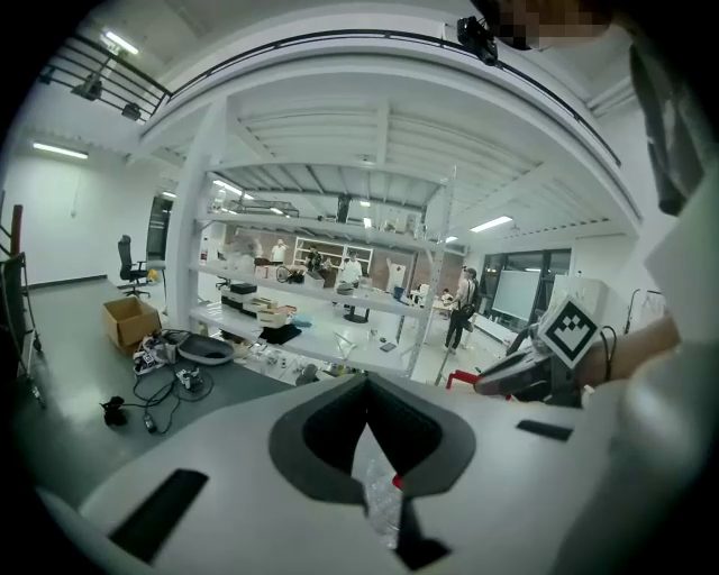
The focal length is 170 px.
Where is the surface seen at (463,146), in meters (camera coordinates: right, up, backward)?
(1.185, 1.690, -1.464)

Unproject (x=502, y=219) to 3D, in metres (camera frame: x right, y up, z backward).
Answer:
(2.333, 1.175, -2.235)

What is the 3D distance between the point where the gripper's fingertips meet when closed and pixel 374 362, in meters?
1.083

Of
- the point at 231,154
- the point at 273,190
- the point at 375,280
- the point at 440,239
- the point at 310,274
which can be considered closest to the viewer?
the point at 440,239

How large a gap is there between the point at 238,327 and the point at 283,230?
38.05 inches

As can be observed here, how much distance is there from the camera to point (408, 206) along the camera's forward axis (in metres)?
1.450

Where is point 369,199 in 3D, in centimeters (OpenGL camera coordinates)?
(6.0, 84.3, -146.6)

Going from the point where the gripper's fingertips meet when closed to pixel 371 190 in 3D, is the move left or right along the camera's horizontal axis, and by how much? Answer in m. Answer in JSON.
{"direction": "right", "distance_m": 0.065}

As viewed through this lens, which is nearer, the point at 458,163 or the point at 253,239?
the point at 253,239

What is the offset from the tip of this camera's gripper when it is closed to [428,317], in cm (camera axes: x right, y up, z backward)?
(39.9, -11.6, -89.1)

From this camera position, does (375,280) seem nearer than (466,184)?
No

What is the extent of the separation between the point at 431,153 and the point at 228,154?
3.402 meters

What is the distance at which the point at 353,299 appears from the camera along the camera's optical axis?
1008mm

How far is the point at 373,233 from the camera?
0.938 m

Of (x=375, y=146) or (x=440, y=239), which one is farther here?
(x=375, y=146)

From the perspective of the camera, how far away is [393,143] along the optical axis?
1.755 meters

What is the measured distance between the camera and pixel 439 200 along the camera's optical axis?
300.1 cm

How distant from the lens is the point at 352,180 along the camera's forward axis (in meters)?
1.162

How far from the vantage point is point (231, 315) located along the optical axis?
129.2cm

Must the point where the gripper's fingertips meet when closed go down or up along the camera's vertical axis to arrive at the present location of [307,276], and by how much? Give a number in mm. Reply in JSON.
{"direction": "up", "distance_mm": 137}

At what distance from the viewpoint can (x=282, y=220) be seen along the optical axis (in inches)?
37.96

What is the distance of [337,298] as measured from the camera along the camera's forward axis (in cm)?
100.8

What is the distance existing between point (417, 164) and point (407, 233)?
194.0 cm

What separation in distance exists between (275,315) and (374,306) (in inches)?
29.60

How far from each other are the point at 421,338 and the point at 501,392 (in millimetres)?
883

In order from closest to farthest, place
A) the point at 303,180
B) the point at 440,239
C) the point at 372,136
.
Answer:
the point at 440,239
the point at 303,180
the point at 372,136

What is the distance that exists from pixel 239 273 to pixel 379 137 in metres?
1.935
